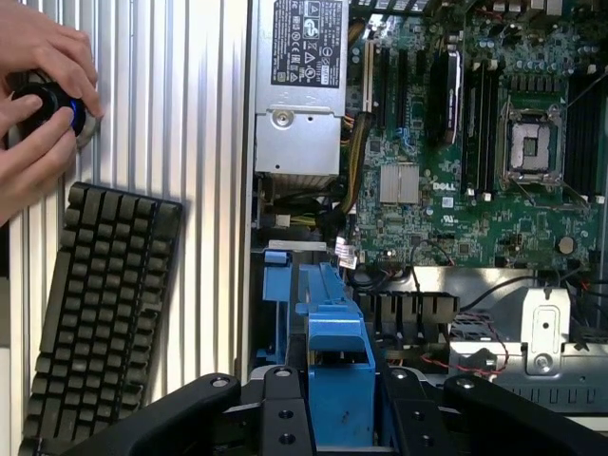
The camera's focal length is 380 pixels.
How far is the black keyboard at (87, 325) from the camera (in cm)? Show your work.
Physical size ≈ 12.0 cm
Edge pixels: (45, 317), (153, 338)
Apparent size = √((153 − 45)² + (338 − 317)²) = 110 px
Distance from the camera = focal length × physical size ÷ apparent size = 380 × 12.0 ÷ 110 = 41.5 cm
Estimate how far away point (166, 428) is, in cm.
8.2
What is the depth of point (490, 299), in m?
0.446
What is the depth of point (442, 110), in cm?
37.3
